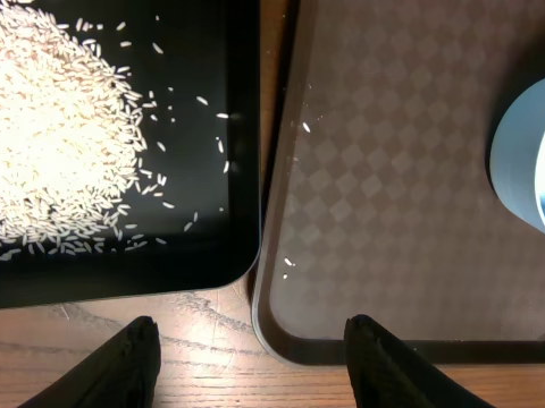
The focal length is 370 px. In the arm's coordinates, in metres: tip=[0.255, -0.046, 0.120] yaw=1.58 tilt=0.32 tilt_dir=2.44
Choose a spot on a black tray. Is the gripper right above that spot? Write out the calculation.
Black tray: pixel (204, 30)
Where the gripper would land: (200, 215)
Error right in the image: about 0.003 m
Error up in the image: about 0.102 m
Image right, in the arm's axes = (cos(yaw), sin(yaw)) = (cos(1.58), sin(1.58)) = (-0.009, 1.000)
Image up, in the arm's axes = (-sin(yaw), cos(yaw)) = (-1.000, -0.009)
Move = error right * image right + error up * image up = 0.003 * (-0.009, 1.000) + 0.102 * (-1.000, -0.009) = (-0.102, 0.002) m
Target = tip + move = (0.255, -0.046) + (-0.102, 0.002) = (0.153, -0.044) m
Length of the move = sqrt((-0.102)^2 + 0.002^2) = 0.102 m
Lined up (within 0.02 m)? 0.102 >= 0.02, so no
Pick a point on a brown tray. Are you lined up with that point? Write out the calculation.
Brown tray: pixel (399, 245)
Where the gripper would land: (200, 215)
Error right in the image: about 0.135 m
Error up in the image: about -0.026 m
Image right, in the arm's axes = (cos(yaw), sin(yaw)) = (cos(1.58), sin(1.58)) = (-0.009, 1.000)
Image up, in the arm's axes = (-sin(yaw), cos(yaw)) = (-1.000, -0.009)
Move = error right * image right + error up * image up = 0.135 * (-0.009, 1.000) + (-0.026) * (-1.000, -0.009) = (0.025, 0.135) m
Target = tip + move = (0.255, -0.046) + (0.025, 0.135) = (0.280, 0.089) m
Length of the move = sqrt(0.025^2 + 0.135^2) = 0.137 m
Lined up (within 0.02 m)? 0.137 >= 0.02, so no
